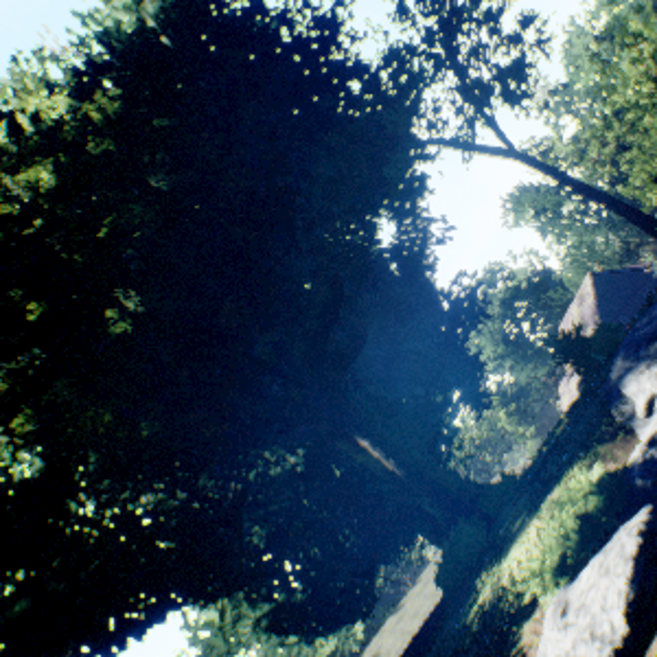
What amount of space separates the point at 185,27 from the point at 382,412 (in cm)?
2345

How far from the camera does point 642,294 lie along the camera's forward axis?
69.7m

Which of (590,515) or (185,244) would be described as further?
(185,244)

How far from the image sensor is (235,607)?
44641 millimetres

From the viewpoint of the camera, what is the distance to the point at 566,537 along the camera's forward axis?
561 inches

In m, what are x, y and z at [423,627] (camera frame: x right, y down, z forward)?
(6.97, 20.16, 50.22)

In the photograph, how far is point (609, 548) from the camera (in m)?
13.2

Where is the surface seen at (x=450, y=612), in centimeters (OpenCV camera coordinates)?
(418, 917, 2383)

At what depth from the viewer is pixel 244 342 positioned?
2991 cm

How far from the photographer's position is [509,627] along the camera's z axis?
15548 mm

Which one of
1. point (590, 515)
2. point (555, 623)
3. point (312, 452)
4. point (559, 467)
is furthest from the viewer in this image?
point (312, 452)

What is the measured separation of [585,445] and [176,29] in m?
20.6

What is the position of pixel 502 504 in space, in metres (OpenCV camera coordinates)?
(6.98, 6.81, 27.65)

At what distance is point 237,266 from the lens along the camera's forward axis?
2977cm

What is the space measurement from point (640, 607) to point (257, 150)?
23.7 m

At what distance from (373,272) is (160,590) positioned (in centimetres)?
2160

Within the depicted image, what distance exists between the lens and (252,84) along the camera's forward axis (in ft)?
95.0

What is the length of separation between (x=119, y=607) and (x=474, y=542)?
13.0 m

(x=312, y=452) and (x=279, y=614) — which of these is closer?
(x=312, y=452)

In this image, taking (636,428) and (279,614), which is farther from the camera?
(279,614)

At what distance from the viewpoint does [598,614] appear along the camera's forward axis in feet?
40.0

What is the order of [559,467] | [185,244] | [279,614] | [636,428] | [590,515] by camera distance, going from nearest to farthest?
1. [590,515]
2. [636,428]
3. [559,467]
4. [185,244]
5. [279,614]

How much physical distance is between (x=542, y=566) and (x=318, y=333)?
65.9 feet
